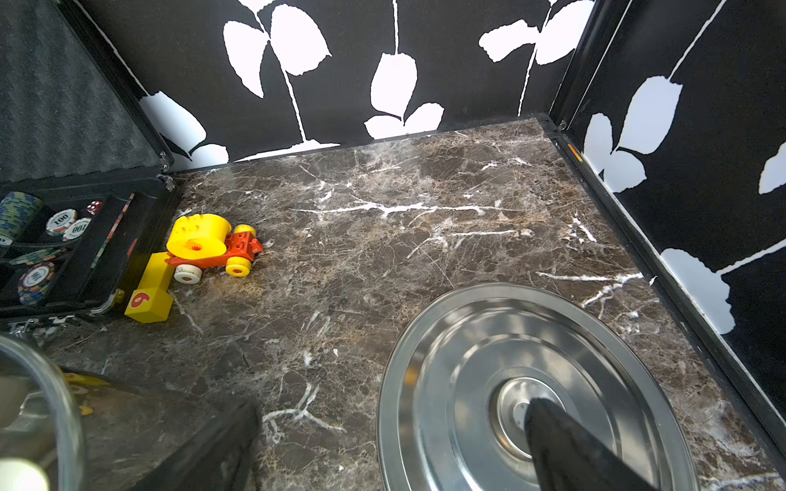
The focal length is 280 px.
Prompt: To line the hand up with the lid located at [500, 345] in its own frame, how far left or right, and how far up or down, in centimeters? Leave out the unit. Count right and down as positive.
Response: +10.9, +11.1

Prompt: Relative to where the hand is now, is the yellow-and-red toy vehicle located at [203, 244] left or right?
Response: left

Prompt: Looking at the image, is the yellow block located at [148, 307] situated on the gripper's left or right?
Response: left

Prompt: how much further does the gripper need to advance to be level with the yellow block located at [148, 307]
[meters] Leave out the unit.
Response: 0.186

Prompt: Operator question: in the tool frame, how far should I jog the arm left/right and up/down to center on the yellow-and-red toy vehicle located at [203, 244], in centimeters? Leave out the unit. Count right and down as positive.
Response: -21.8, +4.7

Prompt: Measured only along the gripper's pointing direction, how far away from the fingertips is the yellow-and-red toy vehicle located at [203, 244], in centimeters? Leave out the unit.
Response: 22.4

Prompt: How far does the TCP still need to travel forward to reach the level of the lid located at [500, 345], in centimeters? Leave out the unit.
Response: 14.4

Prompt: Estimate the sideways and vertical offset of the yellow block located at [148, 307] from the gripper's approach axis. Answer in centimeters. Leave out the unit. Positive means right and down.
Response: -27.3, +10.2

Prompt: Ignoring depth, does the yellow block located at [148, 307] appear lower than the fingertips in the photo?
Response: no

